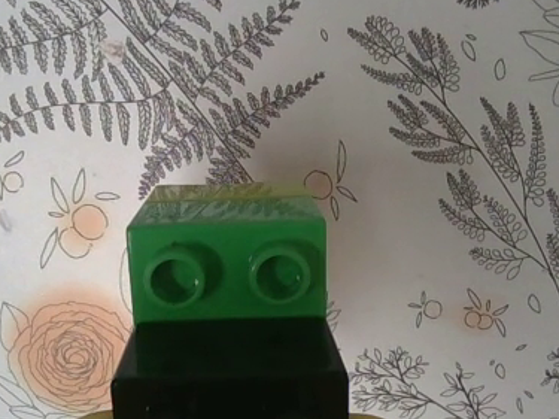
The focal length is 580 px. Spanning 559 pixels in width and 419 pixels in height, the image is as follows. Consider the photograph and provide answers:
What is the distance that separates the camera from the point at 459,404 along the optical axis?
0.188 m

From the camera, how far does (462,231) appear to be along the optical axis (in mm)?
175

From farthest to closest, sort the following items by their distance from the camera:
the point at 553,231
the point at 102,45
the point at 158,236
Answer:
1. the point at 553,231
2. the point at 102,45
3. the point at 158,236

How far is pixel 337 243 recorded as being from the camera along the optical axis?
173mm

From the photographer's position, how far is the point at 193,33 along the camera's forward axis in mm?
156

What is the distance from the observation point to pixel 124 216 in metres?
0.166

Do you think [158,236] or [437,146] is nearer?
[158,236]

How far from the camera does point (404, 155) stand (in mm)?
168

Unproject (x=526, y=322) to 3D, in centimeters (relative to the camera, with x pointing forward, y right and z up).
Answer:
(18.3, 7.5, -3.5)

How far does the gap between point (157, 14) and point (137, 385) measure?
0.110 m

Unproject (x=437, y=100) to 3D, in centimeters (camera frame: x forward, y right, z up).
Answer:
(16.6, 4.3, 3.0)

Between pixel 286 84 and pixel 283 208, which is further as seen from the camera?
pixel 286 84

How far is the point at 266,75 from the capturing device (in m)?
0.160

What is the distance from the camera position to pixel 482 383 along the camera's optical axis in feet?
0.612

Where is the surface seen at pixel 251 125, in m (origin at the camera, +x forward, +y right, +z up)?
(0.163, -0.008, 0.023)

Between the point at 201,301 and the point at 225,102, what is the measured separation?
84 mm

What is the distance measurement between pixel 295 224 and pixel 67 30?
10.1 cm

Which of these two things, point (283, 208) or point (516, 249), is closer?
point (283, 208)

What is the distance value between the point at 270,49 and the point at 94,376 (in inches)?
4.38

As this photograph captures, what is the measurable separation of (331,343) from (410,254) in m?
0.096

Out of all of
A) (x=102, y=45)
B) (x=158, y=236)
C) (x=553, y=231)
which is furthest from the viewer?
(x=553, y=231)

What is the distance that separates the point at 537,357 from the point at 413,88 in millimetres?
92

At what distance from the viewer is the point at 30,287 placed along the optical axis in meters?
0.168
